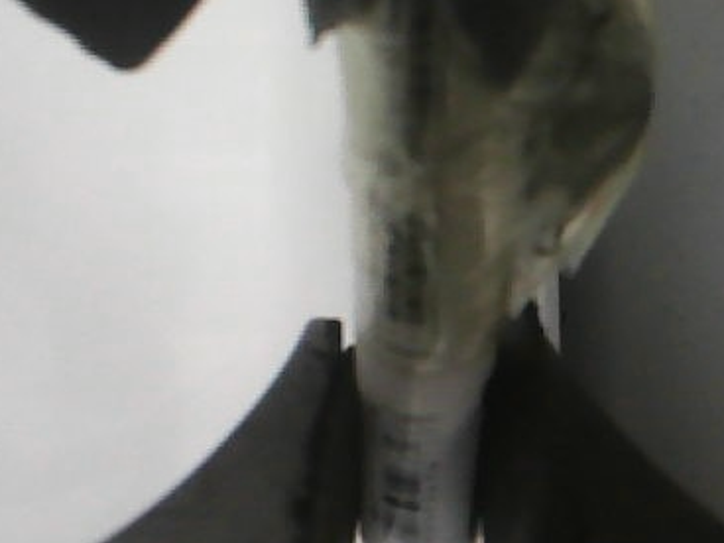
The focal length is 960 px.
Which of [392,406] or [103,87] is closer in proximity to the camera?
[392,406]

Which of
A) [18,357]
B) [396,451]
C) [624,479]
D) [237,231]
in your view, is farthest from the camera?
[237,231]

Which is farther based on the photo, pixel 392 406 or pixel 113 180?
pixel 113 180

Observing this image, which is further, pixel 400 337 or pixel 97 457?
pixel 97 457

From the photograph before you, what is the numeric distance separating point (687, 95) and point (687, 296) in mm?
209

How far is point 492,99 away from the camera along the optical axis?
79 millimetres

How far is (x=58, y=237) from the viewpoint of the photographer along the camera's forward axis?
0.278m

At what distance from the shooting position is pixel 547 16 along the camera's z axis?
0.076 m

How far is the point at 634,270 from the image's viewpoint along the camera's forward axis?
3.322 feet

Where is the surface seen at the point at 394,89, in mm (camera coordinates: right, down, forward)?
(3, -15, 77)

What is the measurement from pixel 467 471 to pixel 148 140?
0.655 feet

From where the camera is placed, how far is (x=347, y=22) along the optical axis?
0.075 meters

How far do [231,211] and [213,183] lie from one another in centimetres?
1.0

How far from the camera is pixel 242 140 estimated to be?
30.0cm

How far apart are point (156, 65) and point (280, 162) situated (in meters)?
0.048

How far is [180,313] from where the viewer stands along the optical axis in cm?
29.7

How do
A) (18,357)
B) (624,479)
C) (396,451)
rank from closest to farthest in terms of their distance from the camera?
(624,479)
(396,451)
(18,357)

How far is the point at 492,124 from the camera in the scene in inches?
3.17

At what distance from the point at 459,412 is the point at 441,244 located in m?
0.024

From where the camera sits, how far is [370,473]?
4.45 inches

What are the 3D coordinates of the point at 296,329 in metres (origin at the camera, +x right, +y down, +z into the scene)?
(-0.021, 0.018, 0.315)

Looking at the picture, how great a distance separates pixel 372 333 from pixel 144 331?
0.667ft

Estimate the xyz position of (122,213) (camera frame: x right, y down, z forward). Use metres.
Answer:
(-0.069, -0.017, 0.286)
